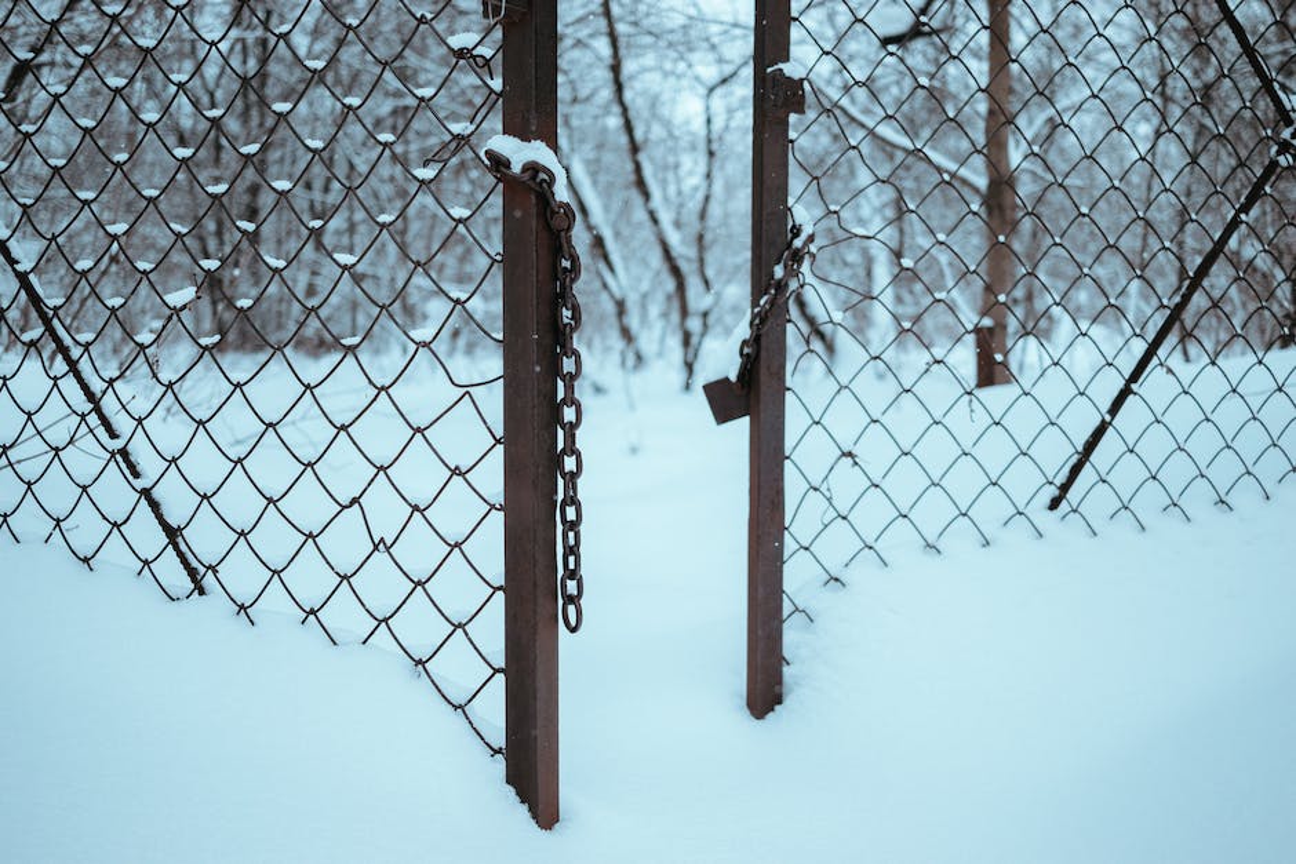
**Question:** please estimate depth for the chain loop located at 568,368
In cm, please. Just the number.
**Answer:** 95.8

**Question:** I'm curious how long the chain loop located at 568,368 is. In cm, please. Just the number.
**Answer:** 46.0

